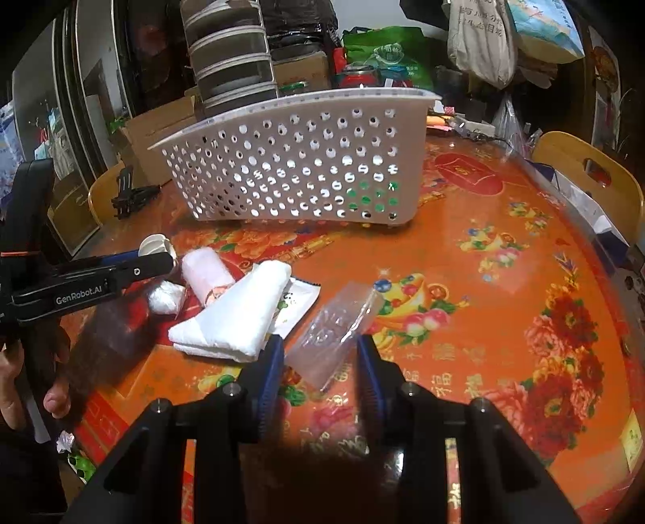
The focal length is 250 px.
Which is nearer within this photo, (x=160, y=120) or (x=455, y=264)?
(x=455, y=264)

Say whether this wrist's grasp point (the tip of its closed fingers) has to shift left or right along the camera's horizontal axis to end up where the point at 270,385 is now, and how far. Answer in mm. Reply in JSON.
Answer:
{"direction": "left", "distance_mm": 20}

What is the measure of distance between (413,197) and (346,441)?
187 millimetres

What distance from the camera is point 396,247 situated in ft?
0.68

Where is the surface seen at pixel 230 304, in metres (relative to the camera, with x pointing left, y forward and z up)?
(0.056, 0.149, -0.018)

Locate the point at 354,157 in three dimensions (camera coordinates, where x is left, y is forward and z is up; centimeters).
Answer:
(-2.6, 16.9, 9.0)

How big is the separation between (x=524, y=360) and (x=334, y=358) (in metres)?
0.13

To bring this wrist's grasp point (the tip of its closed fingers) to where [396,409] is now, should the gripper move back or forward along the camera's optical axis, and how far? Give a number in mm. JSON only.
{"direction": "back", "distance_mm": 61}

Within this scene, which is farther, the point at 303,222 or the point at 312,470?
the point at 303,222

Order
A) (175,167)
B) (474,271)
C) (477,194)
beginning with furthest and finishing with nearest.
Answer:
1. (477,194)
2. (175,167)
3. (474,271)

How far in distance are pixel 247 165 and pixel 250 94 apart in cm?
54.4

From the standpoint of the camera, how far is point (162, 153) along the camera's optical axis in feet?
0.67

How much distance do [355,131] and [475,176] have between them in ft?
0.84

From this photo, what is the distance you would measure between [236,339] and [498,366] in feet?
0.52

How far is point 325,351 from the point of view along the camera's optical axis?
0.412ft

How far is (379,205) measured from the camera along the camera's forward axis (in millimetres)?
199

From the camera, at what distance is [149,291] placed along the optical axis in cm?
17.4

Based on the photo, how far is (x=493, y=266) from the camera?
0.17m

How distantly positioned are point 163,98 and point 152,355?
50.59 inches

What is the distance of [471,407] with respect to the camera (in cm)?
6.2

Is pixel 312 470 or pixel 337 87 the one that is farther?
pixel 337 87

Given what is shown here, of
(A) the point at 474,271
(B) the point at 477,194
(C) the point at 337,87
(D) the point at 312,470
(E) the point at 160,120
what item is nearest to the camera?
(D) the point at 312,470

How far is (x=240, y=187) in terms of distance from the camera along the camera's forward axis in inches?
8.65

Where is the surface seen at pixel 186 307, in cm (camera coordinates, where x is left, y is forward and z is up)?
(11.5, 19.2, -2.7)

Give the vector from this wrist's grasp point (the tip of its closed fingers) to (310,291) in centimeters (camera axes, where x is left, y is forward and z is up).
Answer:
(0.8, 4.3, 2.7)

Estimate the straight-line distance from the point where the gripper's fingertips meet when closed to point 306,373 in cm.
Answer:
2.0

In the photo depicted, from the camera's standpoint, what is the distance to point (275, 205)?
0.752 ft
